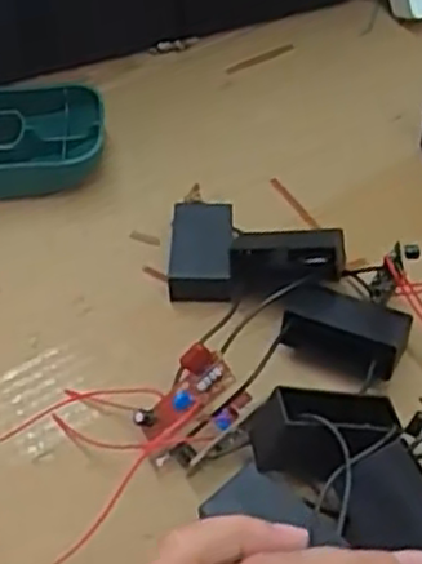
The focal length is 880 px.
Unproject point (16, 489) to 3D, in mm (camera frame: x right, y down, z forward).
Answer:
(-77, 81, 351)

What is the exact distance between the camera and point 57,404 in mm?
375

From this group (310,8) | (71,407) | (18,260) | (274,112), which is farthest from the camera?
(310,8)

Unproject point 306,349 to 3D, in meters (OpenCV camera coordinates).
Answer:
(0.040, 0.028, 0.380)

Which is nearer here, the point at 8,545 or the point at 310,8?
the point at 8,545

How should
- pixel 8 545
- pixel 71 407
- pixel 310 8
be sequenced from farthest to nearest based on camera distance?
1. pixel 310 8
2. pixel 71 407
3. pixel 8 545

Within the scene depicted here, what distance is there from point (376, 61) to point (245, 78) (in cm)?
8.0

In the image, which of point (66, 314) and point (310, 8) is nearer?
point (66, 314)

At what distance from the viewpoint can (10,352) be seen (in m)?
0.393

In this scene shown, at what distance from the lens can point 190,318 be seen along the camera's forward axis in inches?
15.94

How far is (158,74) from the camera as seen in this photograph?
52.1 cm

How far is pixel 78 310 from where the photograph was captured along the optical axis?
0.407 meters

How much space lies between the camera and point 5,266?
1.396 ft

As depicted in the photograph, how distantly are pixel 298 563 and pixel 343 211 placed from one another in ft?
0.775

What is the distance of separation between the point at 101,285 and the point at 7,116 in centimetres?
11.7

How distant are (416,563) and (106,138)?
27.6cm

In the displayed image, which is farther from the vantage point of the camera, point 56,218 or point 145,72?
point 145,72

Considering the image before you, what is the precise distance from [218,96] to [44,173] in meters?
0.118

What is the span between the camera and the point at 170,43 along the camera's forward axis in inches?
21.05

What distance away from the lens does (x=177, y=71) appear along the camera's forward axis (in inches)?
20.50

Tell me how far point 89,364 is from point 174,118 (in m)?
0.164

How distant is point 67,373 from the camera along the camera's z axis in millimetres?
387

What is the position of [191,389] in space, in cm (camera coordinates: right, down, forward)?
(-0.8, 4.1, 34.4)
